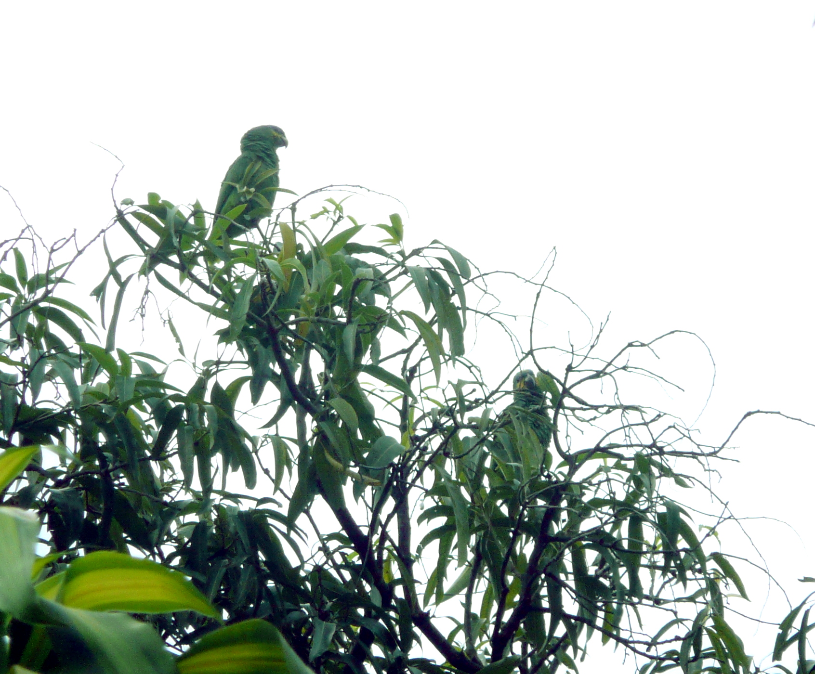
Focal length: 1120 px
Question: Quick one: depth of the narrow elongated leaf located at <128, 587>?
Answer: It's roughly 144 cm from the lens.

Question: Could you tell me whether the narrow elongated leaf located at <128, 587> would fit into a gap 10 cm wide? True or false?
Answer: true

